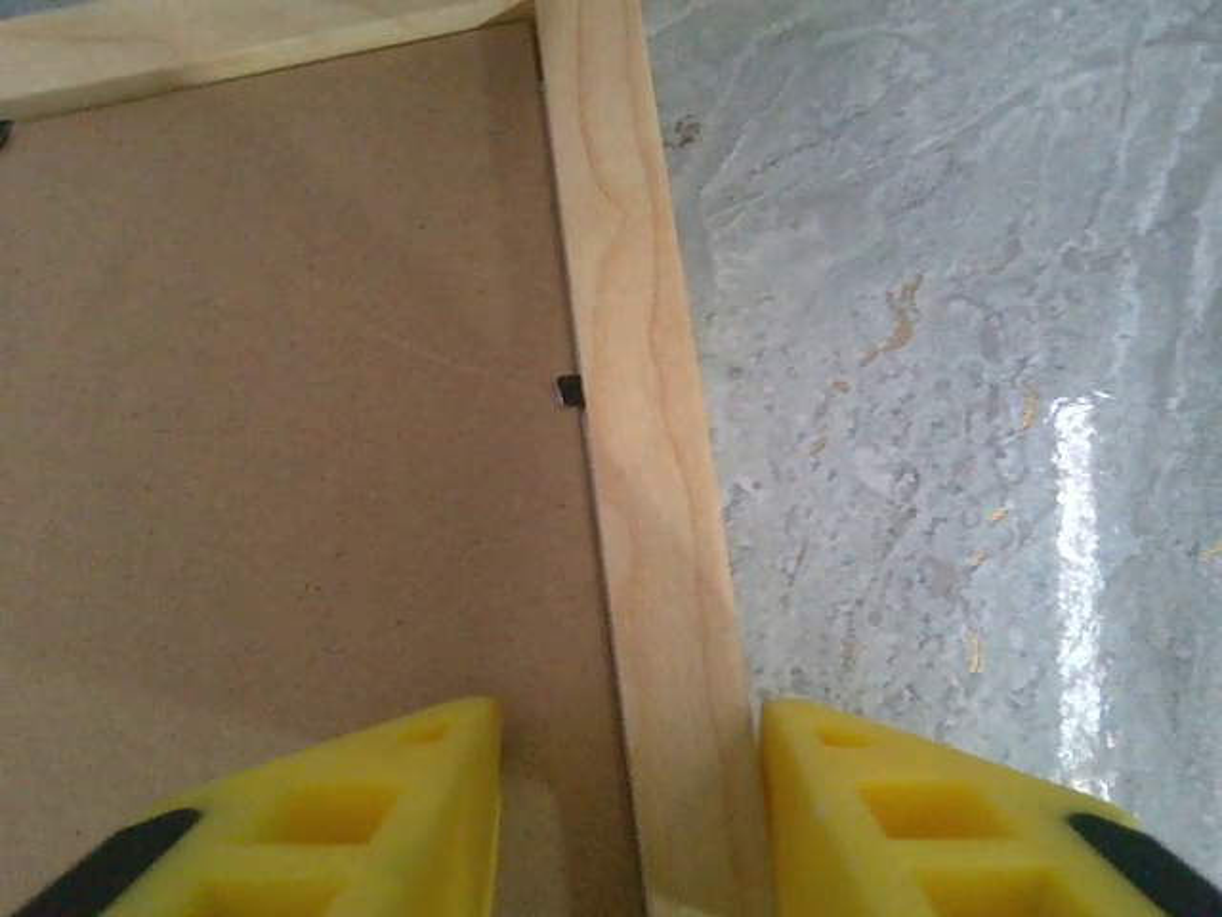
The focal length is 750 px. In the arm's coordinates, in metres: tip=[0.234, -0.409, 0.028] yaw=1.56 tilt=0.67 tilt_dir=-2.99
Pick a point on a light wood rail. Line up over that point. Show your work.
Light wood rail: at (640, 480)
Spot straight below the gripper: (630, 741)
Gap right in the picture ≈ 0.002 m
Gap up in the picture ≈ 0.031 m
Picture right, in the arm's axes = (cos(yaw), sin(yaw)) = (cos(1.56), sin(1.56)) = (0.011, 1.000)
Picture up, in the arm's axes = (-sin(yaw), cos(yaw)) = (-1.000, 0.011)
Move = gap right * picture right + gap up * picture up = 0.002 * (0.011, 1.000) + 0.031 * (-1.000, 0.011) = (-0.031, 0.002) m
New position = tip + move = (0.234, -0.409) + (-0.031, 0.002) = (0.203, -0.407) m
Length of the move = sqrt((-0.031)^2 + 0.002^2) = 0.031 m
Lined up to begin with (within 0.02 m)? 0.031 >= 0.02, so no
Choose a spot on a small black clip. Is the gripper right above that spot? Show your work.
Small black clip: at (569, 392)
Spot straight below the gripper: (630, 741)
Gap right in the picture ≈ -0.008 m
Gap up in the picture ≈ 0.045 m
Picture right, in the arm's axes = (cos(yaw), sin(yaw)) = (cos(1.56), sin(1.56)) = (0.011, 1.000)
Picture up, in the arm's axes = (-sin(yaw), cos(yaw)) = (-1.000, 0.011)
Move = gap right * picture right + gap up * picture up = -0.008 * (0.011, 1.000) + 0.045 * (-1.000, 0.011) = (-0.045, -0.008) m
New position = tip + move = (0.234, -0.409) + (-0.045, -0.008) = (0.189, -0.417) m
Length of the move = sqrt((-0.045)^2 + (-0.008)^2) = 0.046 m
Lined up (within 0.02 m)? 0.046 >= 0.02, so no
